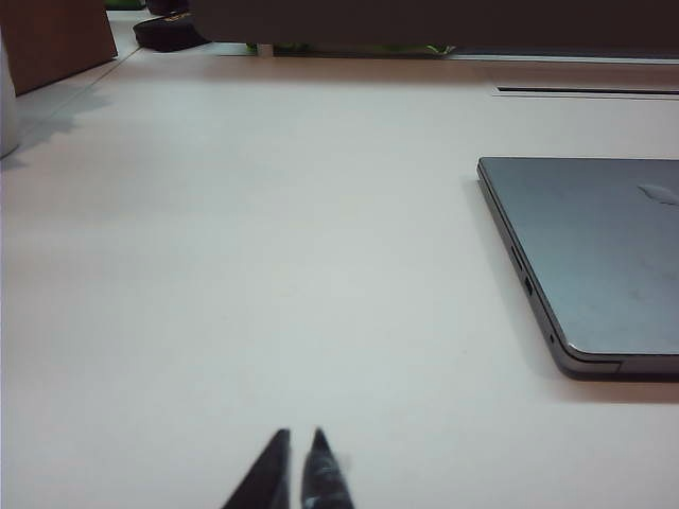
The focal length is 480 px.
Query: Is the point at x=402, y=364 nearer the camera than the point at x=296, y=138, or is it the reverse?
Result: the point at x=402, y=364
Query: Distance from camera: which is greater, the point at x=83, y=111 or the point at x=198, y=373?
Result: the point at x=83, y=111
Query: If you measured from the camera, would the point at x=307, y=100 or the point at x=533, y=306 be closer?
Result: the point at x=533, y=306
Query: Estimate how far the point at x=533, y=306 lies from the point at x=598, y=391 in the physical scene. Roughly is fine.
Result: 6 centimeters
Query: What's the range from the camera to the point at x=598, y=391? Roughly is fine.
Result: 25 centimeters
